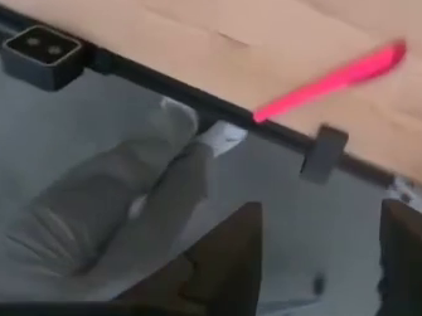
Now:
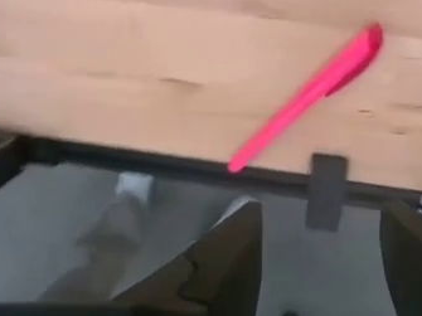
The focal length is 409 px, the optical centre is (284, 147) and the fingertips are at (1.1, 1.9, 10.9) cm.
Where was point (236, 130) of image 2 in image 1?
[266, 89]
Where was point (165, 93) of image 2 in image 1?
[217, 45]
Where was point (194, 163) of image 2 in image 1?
[227, 105]
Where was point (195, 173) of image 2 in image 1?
[226, 113]
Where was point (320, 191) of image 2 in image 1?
[319, 154]
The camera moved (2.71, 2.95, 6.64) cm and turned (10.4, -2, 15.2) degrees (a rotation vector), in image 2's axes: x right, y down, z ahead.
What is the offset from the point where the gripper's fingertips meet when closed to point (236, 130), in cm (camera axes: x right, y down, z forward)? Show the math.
Match in image 1: (266, 89)
Lens distortion: small
Without the rotation = (266, 89) rotated by (-10.4, 2, -15.2) degrees = (276, 168)
Shift in x = 276 - 236 = 40 px
Pixels from centre = 276 - 284 = -8 px
Depth = (focal length * move right - pixels from centre * move ahead) / shift = (409 * 2.71 - (-8) * 6.64) / 40 = (1108.39 - (-53.12)) / 40 = 1161.51 / 40 = 29.0 cm
Right of the camera = (x - centre x) * depth / focal length = (236 - 284) * 29.0 / 409 = -3.4 cm
Down from the camera = (y - centre y) * depth / focal length = (130 - 147) * 29.0 / 409 = -1.2 cm
Offset = (right, down, depth) - fingertips = (-3.4, -1.2, 29.0) - (1.1, 1.9, 10.9) = (-4.5, -3.1, 18.1) cm
Would the fingertips close on that exact spot? no
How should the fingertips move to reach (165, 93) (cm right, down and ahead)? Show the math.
Match in image 1: (217, 45)
Lens distortion: small
Without the rotation = (217, 45) rotated by (-10.4, 2, -15.2) degrees = (219, 139)
Shift in x = 219 - 165 = 54 px
Pixels from centre = 219 - 284 = -65 px
Depth = (focal length * move right - pixels from centre * move ahead) / shift = (409 * 2.71 - (-65) * 6.64) / 54 = (1108.39 - (-431.6)) / 54 = 1539.99 / 54 = 28.5 cm
Right of the camera = (x - centre x) * depth / focal length = (165 - 284) * 28.5 / 409 = -8.3 cm
Down from the camera = (y - centre y) * depth / focal length = (93 - 147) * 28.5 / 409 = -3.8 cm
Offset = (right, down, depth) - fingertips = (-8.3, -3.8, 28.5) - (1.1, 1.9, 10.9) = (-9.4, -5.7, 17.6) cm
Would the fingertips close on that exact spot? no
